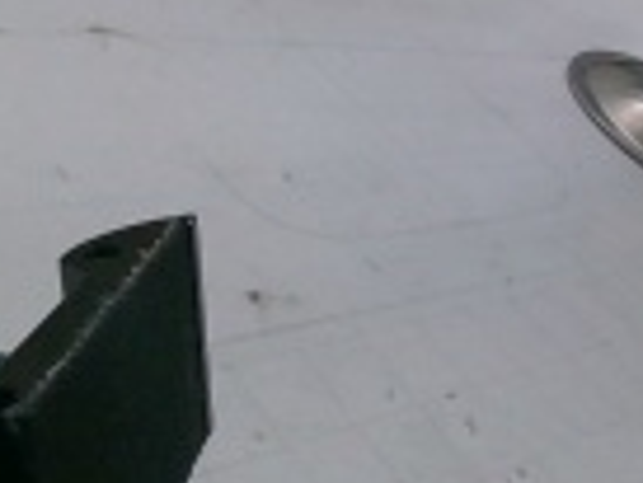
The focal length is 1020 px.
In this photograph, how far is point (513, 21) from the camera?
485 mm

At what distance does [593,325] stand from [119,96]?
0.499 feet

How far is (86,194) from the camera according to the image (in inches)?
10.10

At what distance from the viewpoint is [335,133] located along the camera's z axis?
12.93 inches

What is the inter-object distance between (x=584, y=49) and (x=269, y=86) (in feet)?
0.725

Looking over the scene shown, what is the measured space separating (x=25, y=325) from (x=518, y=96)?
0.832 ft

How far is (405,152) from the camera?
1.101 feet

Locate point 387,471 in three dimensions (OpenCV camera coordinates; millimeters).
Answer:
(15, 49, 219)

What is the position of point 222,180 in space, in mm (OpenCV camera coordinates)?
(-26, -17, 284)

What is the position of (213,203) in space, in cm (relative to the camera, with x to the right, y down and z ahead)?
(-2.7, -1.0, 27.3)

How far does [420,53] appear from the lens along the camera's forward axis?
0.408 metres

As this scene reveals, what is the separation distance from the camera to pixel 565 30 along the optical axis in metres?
0.511

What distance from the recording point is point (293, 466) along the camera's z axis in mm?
210

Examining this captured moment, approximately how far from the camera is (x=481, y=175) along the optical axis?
1.129ft

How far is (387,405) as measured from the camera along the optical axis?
0.236 m
